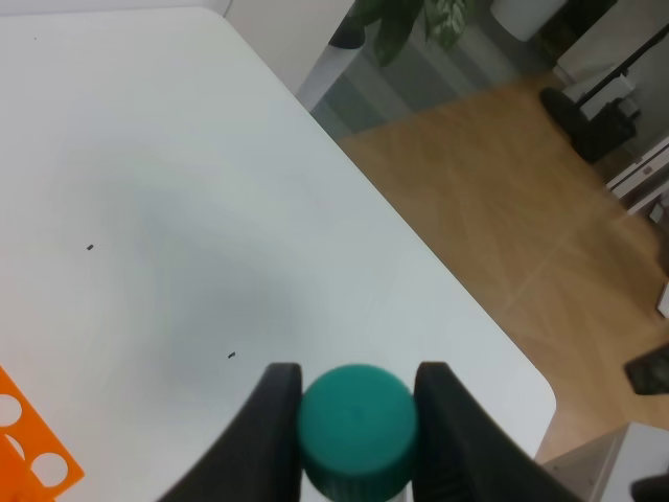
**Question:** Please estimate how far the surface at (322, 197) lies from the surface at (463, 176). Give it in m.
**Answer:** 2.115 m

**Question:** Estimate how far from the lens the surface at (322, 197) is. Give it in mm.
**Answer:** 599 mm

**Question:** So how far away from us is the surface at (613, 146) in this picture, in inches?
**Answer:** 150.4 in

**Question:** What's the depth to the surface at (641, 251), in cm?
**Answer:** 323.5 cm

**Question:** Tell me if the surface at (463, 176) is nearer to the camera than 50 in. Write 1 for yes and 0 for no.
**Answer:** 0

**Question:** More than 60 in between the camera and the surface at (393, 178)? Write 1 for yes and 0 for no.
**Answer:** 1

